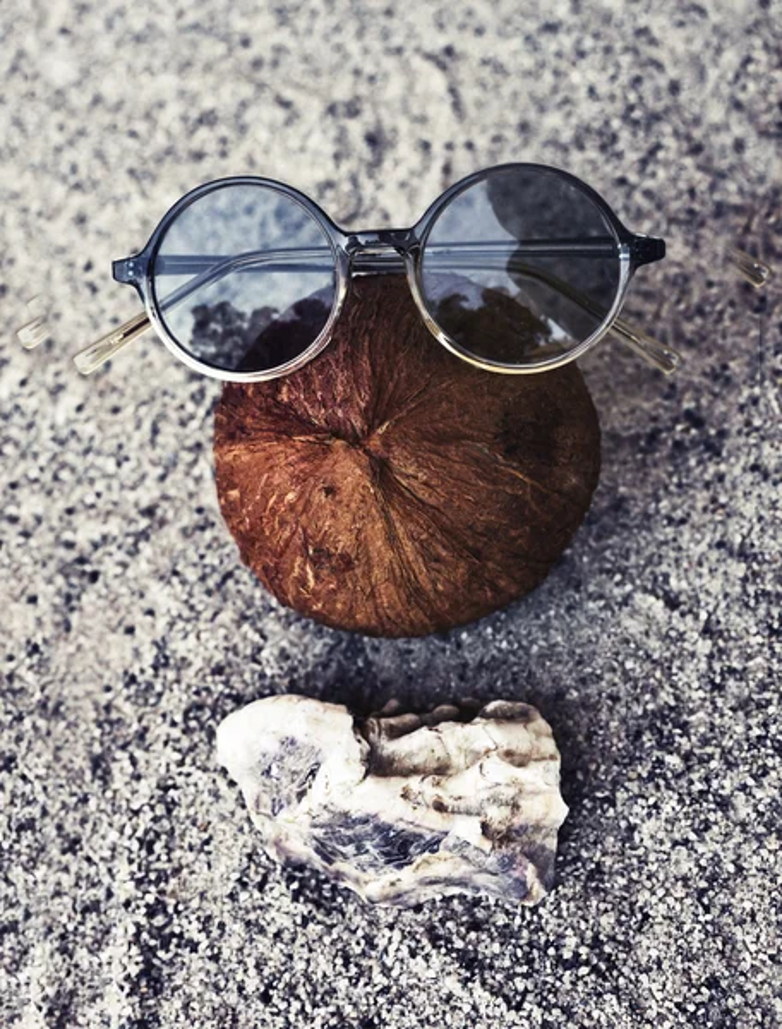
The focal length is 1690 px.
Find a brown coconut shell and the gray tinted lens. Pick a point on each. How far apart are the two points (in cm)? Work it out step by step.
Brown coconut shell: pixel (403, 475), depth ~ 41.5 cm
Gray tinted lens: pixel (520, 266), depth ~ 44.6 cm
Difference across the image ~ 6.4 cm
Depth difference = 44.6 - 41.5 = 3.1 cm
Distance = sqrt(difference across the image**2 + depth difference**2) = sqrt(6.4**2 + 3.1**2) = 7.1 cm
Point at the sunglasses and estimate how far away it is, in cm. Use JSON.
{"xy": [455, 268], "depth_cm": 43.4}
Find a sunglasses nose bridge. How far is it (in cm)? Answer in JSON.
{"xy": [381, 249], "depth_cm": 43.3}
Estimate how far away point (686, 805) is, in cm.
47.5
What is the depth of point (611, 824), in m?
0.474
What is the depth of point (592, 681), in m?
0.481
